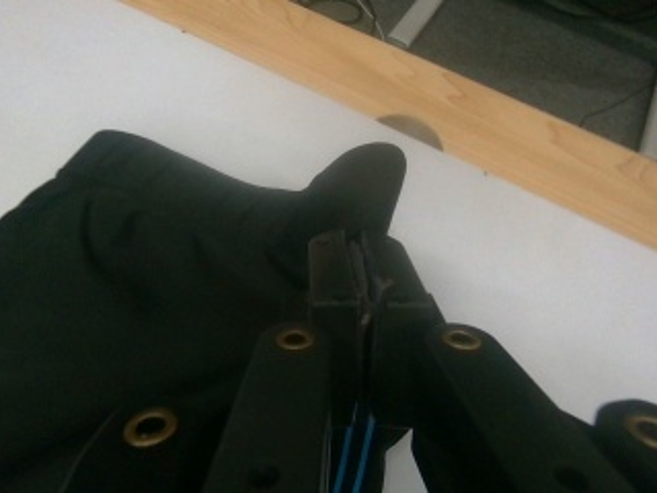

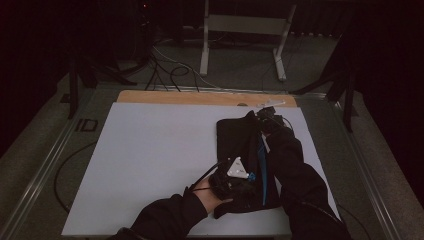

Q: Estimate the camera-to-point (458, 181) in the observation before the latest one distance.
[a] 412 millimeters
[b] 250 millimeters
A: b
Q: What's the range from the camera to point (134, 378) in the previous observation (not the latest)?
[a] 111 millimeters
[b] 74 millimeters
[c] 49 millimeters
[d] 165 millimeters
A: d
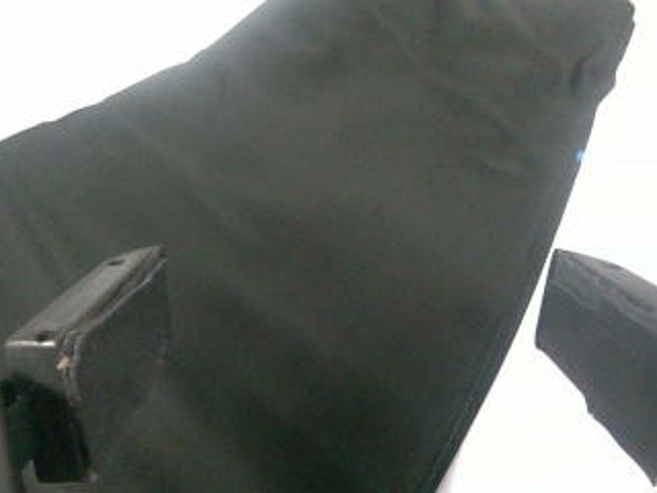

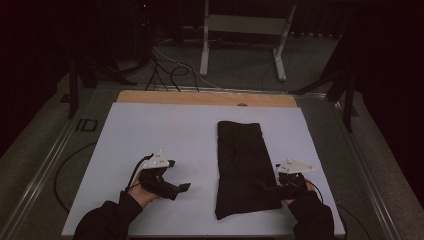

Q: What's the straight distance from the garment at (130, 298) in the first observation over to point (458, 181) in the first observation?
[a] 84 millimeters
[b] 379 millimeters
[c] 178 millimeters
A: c
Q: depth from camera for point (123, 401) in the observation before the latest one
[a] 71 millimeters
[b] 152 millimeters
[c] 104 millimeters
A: a
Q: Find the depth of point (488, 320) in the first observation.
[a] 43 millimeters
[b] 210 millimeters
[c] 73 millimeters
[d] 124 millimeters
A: b
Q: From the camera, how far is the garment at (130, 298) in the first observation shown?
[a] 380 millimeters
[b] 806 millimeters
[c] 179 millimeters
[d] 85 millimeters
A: c
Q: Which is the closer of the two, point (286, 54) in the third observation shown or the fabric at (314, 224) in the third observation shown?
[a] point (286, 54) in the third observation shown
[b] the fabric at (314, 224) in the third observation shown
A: b
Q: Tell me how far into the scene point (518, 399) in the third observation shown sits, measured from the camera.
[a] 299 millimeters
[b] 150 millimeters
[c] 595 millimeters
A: b
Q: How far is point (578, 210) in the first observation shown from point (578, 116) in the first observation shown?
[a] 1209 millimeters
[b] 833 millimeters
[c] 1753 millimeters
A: a
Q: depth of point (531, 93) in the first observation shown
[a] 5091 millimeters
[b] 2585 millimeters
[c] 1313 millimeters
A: c
